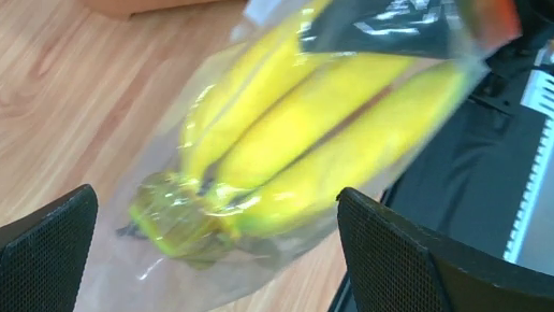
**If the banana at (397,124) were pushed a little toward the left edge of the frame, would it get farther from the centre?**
no

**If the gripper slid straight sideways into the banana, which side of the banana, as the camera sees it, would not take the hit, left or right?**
right

